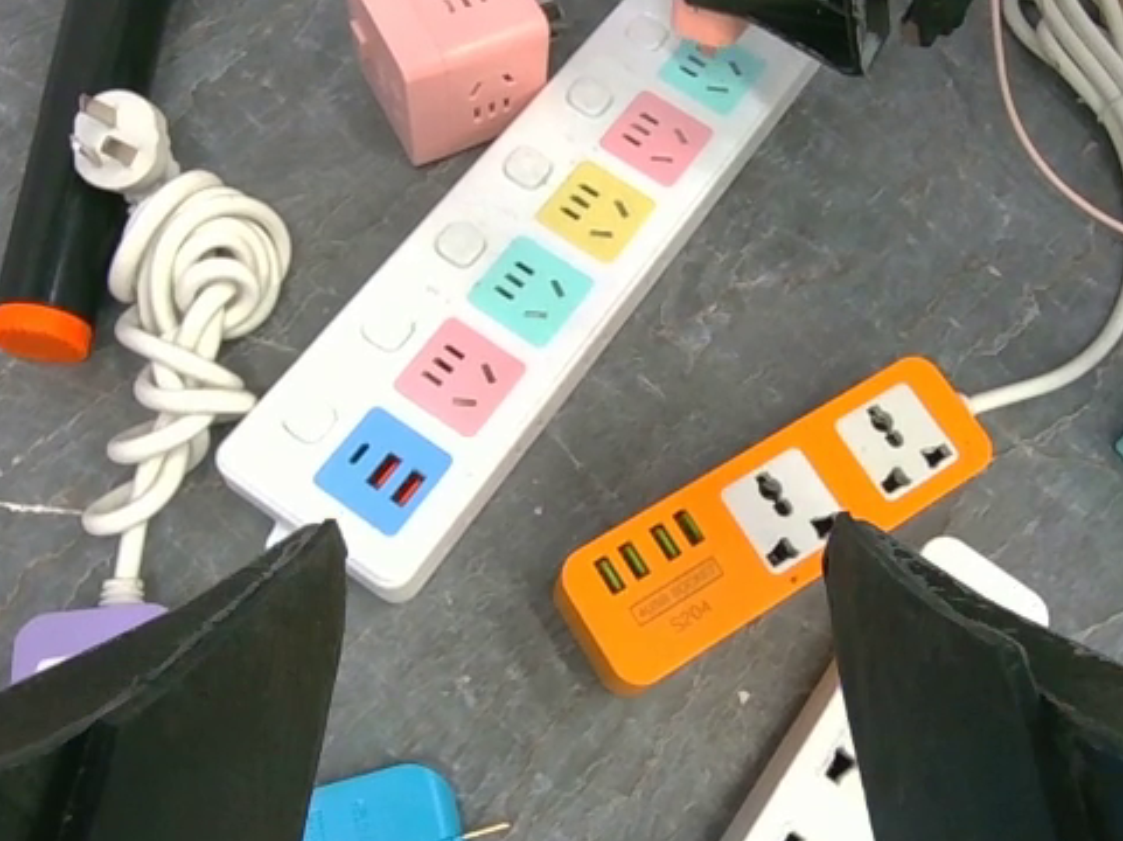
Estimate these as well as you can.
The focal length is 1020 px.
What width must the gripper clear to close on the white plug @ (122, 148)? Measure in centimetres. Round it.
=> 3
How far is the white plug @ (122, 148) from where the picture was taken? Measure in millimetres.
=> 346
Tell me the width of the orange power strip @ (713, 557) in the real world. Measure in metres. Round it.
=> 0.05
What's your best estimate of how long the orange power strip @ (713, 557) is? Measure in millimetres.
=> 161
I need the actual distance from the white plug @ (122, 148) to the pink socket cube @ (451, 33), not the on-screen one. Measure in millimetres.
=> 121
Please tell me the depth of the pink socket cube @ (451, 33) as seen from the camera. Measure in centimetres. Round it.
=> 37
